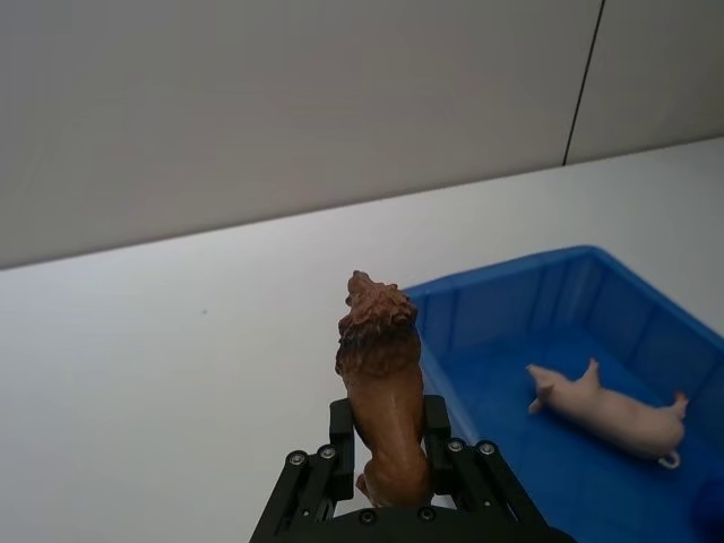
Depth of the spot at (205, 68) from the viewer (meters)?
0.41 m
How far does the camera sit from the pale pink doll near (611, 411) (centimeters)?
26 cm
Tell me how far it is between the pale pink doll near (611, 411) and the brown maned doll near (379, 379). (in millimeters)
175 mm
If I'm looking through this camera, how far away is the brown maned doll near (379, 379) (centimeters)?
17 cm
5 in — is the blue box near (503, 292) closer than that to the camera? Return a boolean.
false
